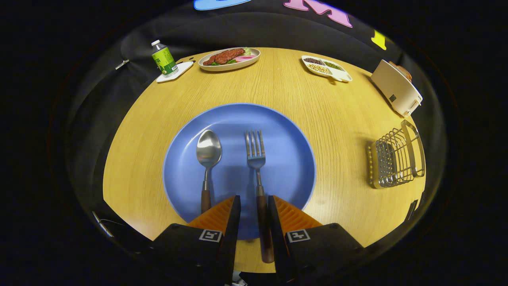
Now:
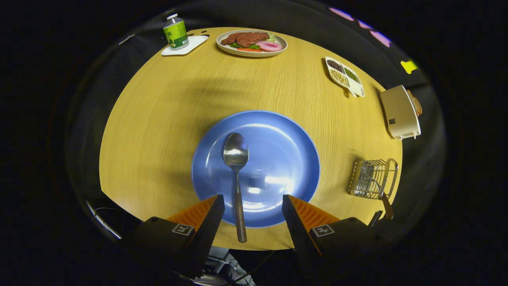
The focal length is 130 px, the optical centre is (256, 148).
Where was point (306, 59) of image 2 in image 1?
[282, 62]
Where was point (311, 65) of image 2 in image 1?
[288, 65]
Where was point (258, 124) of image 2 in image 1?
[230, 118]
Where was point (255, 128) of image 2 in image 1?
[228, 122]
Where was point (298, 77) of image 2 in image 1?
[275, 77]
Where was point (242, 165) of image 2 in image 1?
[213, 160]
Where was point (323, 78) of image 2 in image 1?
[303, 73]
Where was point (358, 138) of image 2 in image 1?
[362, 120]
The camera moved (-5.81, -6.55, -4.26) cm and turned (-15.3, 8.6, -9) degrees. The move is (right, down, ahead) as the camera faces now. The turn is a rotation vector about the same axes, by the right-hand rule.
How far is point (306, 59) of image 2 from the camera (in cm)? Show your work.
Match in image 1: (282, 62)
Lens distortion: too large to triangulate
Depth by eye ≈ 29.2 cm
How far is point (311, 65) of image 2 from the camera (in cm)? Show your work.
Match in image 1: (288, 65)
Lens distortion: too large to triangulate
Depth by eye ≈ 29.0 cm
